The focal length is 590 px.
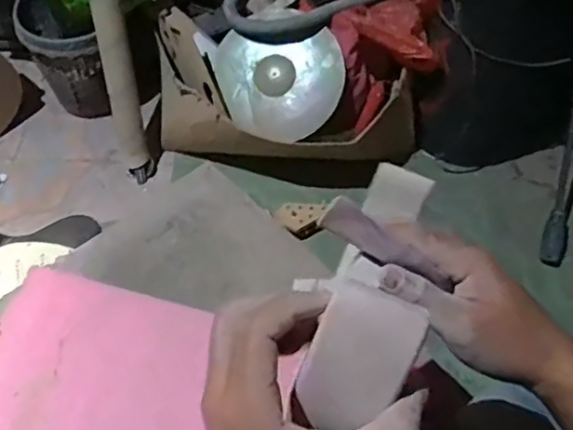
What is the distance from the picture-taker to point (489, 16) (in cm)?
129.6

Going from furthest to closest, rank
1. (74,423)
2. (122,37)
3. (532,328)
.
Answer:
(122,37) > (74,423) > (532,328)

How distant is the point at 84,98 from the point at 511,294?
1.238 m

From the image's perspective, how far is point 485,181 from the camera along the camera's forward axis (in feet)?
4.501

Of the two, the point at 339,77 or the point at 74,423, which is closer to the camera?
the point at 74,423

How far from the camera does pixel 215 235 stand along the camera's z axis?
32.68 inches

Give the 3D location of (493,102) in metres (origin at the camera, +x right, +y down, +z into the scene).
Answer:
(0.471, -0.257, 1.409)

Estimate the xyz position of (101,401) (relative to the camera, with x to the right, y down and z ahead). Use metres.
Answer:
(-0.227, 0.228, 0.704)

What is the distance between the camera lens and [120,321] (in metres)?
0.742

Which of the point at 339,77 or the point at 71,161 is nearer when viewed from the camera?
the point at 339,77

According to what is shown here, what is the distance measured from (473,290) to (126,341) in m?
0.498

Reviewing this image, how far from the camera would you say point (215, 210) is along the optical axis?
85.1cm

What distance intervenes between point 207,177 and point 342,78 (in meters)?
0.524

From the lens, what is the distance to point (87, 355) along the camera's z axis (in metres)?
0.720

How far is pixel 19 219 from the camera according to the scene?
1.283m

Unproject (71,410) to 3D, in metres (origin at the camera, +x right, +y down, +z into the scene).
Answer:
(-0.261, 0.236, 0.691)

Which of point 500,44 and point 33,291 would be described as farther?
point 500,44

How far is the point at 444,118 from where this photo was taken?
145.8cm

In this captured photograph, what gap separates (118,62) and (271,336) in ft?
3.633

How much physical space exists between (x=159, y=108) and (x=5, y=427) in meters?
0.909

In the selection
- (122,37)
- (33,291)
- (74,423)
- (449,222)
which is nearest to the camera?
(74,423)

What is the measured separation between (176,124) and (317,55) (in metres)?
0.358

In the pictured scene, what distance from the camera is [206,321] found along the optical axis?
75.1 centimetres
